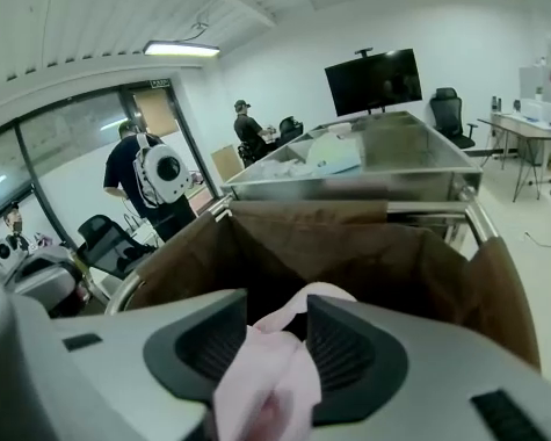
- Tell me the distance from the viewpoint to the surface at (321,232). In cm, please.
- 25.4 centimetres
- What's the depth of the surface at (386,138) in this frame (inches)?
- 17.5 inches
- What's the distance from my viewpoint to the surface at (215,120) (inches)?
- 118.5 inches
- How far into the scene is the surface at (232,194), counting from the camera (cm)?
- 37.2 centimetres
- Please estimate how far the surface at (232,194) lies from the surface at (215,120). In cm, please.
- 343.7 centimetres
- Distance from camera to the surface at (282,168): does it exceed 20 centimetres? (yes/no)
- Yes
